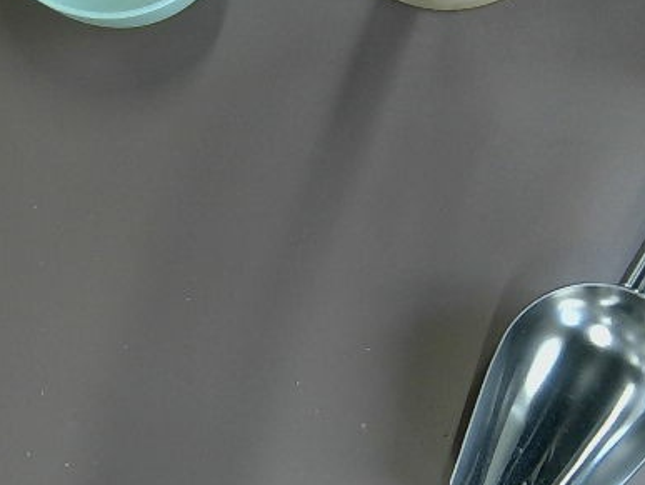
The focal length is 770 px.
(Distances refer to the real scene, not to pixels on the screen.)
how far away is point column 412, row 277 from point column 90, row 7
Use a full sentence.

Point column 412, row 277 lies at a distance from point column 90, row 7 of about 9.2 inches.

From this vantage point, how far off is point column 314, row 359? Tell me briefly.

The depth at point column 314, row 359 is 16.9 inches.

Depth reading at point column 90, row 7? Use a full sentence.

From where the picture was taken, point column 90, row 7 is about 17.1 inches away.

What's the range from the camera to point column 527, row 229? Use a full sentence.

In this image, the depth of point column 527, row 229 is roughly 17.2 inches.

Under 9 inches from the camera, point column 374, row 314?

no

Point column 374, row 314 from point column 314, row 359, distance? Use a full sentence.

distance from point column 374, row 314 to point column 314, row 359 is roughly 1.7 inches

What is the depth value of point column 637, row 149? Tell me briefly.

The depth at point column 637, row 149 is 17.4 inches.

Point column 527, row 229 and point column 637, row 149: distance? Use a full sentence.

The straight-line distance between point column 527, row 229 and point column 637, row 149 is 3.0 inches.

